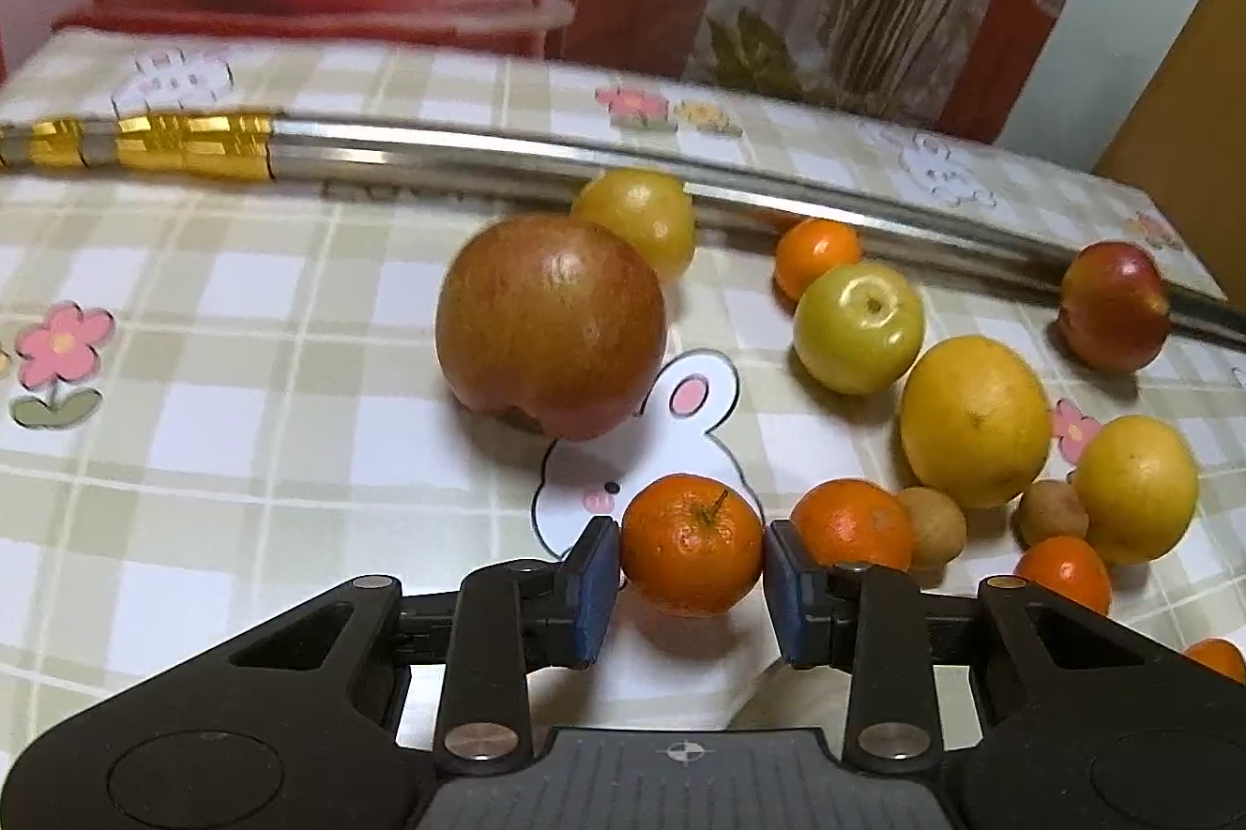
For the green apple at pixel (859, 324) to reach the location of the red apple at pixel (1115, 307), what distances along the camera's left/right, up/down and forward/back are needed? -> right by 5.7 inches, up by 0.5 inches and forward by 2.2 inches
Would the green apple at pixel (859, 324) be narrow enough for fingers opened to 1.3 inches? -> no
